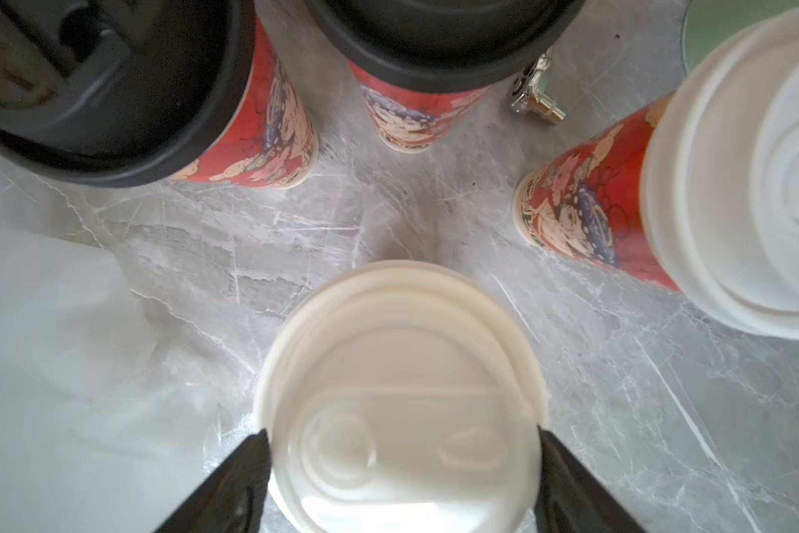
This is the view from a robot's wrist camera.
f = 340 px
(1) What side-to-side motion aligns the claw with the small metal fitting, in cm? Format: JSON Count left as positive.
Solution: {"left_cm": -9.8}
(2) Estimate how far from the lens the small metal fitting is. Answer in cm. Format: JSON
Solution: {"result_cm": 23.6}
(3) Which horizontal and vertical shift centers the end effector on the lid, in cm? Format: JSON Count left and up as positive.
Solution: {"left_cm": -0.2, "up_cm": 1.2}
